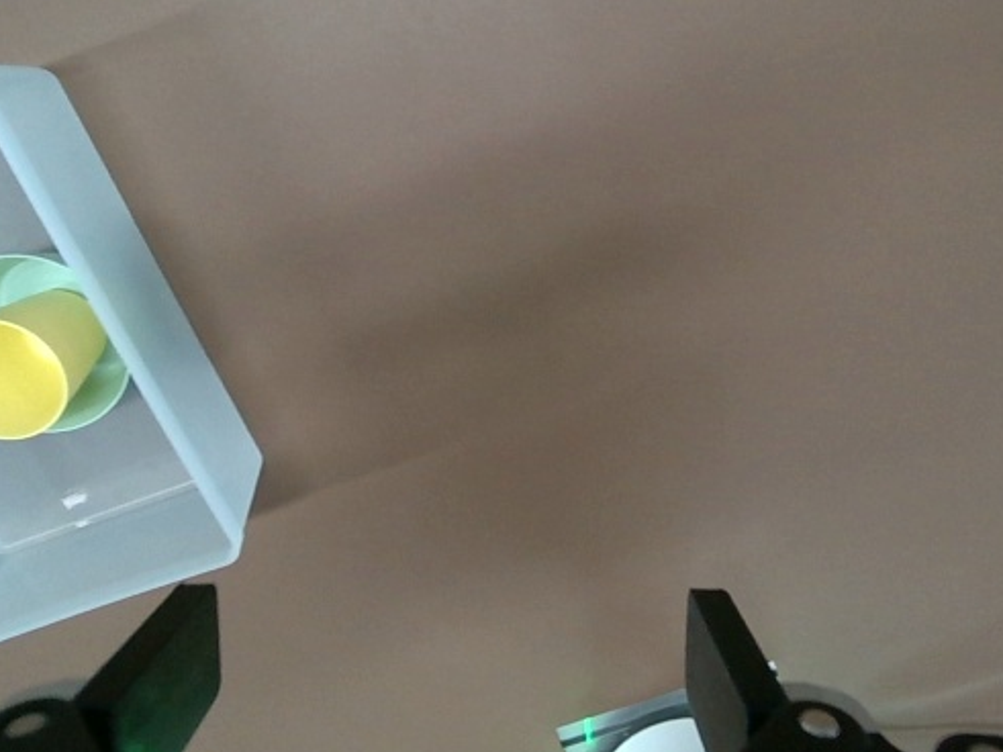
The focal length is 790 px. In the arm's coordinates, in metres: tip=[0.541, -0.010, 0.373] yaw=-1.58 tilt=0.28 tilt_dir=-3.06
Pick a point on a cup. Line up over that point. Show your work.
Cup: at (7, 368)
Where the gripper would land: (473, 186)
Offset right in the image: about -0.271 m
Offset up in the image: about -0.077 m
Image right, in the arm's axes = (cos(yaw), sin(yaw)) = (cos(-1.58), sin(-1.58)) = (-0.009, -1.000)
Image up, in the arm's axes = (-sin(yaw), cos(yaw)) = (1.000, -0.009)
Move = offset right * image right + offset up * image up = -0.271 * (-0.009, -1.000) + (-0.077) * (1.000, -0.009) = (-0.075, 0.272) m
New position = tip + move = (0.541, -0.010) + (-0.075, 0.272) = (0.466, 0.262) m
Distance to move = sqrt((-0.075)^2 + 0.272^2) = 0.282 m
Lined up before the move (within 0.02 m)? 0.282 >= 0.02, so no
